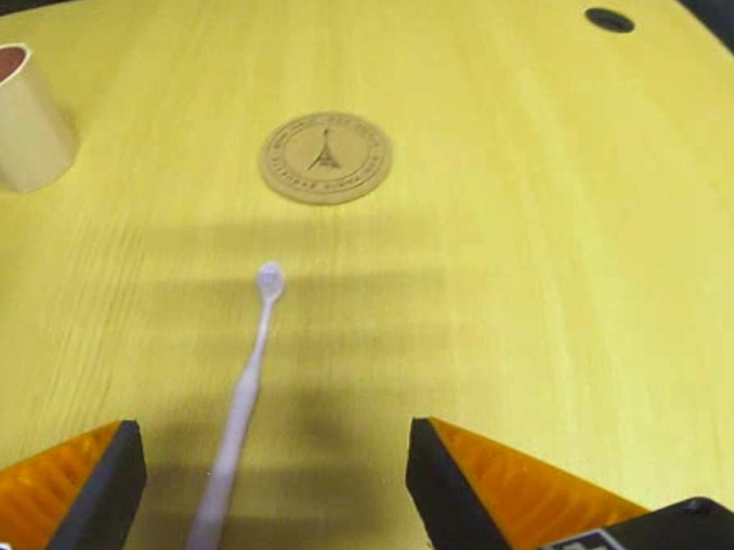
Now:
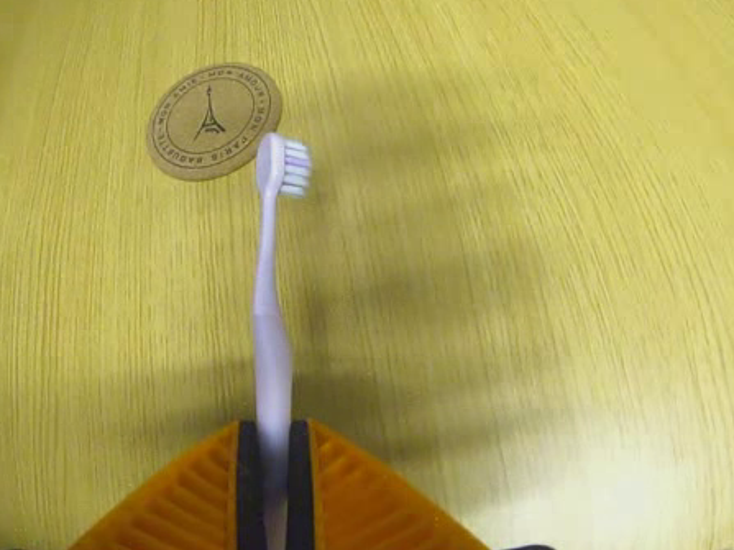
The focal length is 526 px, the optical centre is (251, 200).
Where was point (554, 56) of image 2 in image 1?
[622, 167]
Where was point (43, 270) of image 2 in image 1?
[123, 252]
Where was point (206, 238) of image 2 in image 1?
[307, 257]
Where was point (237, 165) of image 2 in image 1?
[347, 198]
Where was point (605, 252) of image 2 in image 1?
[647, 324]
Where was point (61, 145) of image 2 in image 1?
[166, 144]
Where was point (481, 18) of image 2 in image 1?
[568, 126]
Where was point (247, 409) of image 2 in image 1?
[323, 416]
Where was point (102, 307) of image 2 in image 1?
[184, 298]
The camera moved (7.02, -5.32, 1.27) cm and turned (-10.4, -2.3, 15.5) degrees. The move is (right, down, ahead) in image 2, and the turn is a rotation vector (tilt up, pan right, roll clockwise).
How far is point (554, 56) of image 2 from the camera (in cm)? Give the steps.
In image 1: (622, 167)
Lens distortion: too large to triangulate
Estimated depth ≈ 27.1 cm
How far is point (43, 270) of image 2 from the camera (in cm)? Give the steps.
In image 1: (123, 252)
Lens distortion: too large to triangulate
Estimated depth ≈ 31.5 cm
